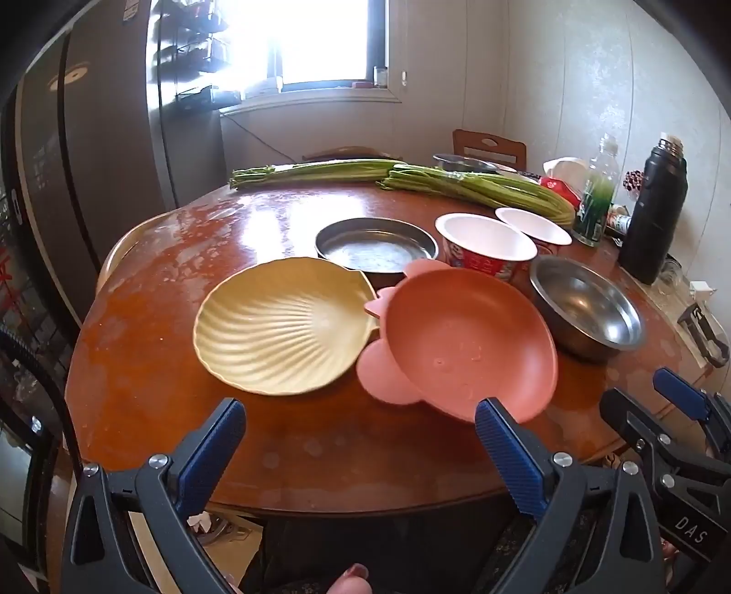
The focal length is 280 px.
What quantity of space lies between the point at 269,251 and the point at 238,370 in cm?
19.3

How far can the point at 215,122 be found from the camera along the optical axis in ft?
3.104

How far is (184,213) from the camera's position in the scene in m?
0.479

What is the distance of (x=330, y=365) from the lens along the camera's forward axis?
188 mm

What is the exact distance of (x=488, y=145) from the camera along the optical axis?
108.1cm

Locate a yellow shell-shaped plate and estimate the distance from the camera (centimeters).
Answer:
(283,331), 21.4 centimeters

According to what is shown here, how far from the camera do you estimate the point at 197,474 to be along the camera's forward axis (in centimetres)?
6.4

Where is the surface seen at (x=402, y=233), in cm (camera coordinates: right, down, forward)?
(5.1, -11.0, 34.4)

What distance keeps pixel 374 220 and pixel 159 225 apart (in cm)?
44.2

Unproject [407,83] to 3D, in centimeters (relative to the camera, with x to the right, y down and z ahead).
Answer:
(22.3, -118.5, 102.3)

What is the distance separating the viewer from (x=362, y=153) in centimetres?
120.6

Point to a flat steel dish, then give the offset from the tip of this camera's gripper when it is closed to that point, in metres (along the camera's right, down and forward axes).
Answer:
(375, 245), offset (0.015, -0.125, 0.202)

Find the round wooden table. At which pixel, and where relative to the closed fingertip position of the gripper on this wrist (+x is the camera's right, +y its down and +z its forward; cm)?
(151, 366), offset (-17.9, 0.5, 5.6)

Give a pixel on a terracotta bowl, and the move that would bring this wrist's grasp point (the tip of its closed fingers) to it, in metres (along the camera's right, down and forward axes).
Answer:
(471, 343), offset (0.086, -0.016, 0.079)

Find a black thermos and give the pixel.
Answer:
(654, 215)

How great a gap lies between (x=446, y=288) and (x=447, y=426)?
0.399 feet

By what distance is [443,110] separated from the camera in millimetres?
1130

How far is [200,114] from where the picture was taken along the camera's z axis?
0.790 m

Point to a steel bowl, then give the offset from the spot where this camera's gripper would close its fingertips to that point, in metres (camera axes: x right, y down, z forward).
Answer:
(587, 309), offset (0.255, -0.047, 0.112)

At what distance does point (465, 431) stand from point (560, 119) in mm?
1380

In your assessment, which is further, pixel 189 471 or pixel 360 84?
pixel 360 84

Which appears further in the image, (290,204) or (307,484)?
(290,204)

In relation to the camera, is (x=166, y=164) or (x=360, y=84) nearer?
(x=166, y=164)
